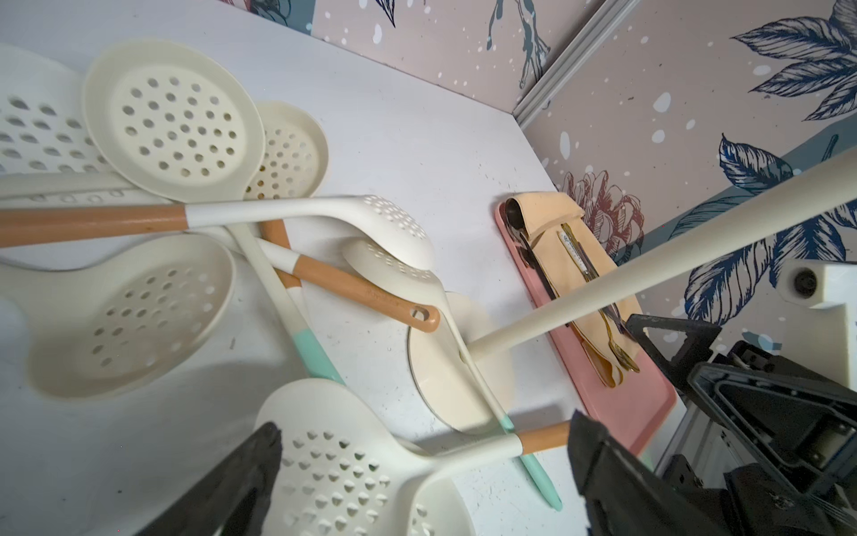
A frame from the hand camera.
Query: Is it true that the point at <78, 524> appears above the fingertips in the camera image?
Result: no
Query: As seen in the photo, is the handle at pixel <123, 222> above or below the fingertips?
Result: above
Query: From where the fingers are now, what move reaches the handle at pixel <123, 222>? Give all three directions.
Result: left: 18.2 cm, up: 2.7 cm, forward: 10.9 cm
